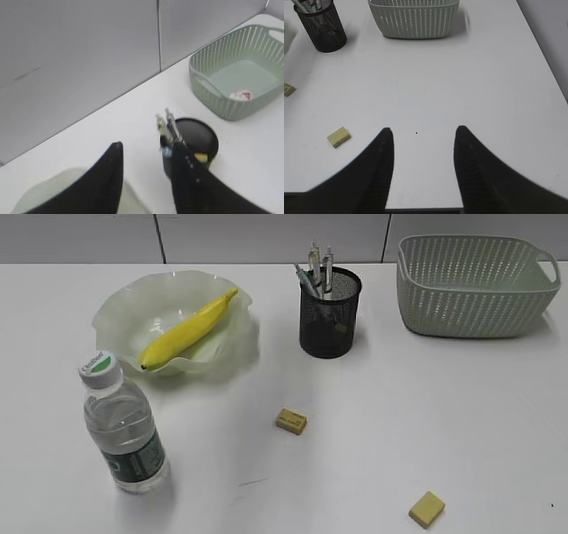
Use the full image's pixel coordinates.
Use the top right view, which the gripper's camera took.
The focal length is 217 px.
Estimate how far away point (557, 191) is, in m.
0.30
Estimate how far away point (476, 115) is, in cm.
37.2
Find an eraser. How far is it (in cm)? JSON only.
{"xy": [339, 137], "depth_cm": 34.7}
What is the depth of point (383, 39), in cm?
50.8
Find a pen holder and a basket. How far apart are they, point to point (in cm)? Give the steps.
Pen holder: at (321, 26), depth: about 44.3 cm
Basket: at (412, 18), depth: about 45.5 cm
Difference in the image plane: about 18.3 cm
Depth difference = 45.5 - 44.3 = 1.2 cm
Total distance = sqrt(difference in the image plane^2 + depth difference^2) = sqrt(18.3^2 + 1.2^2) = 18.3 cm
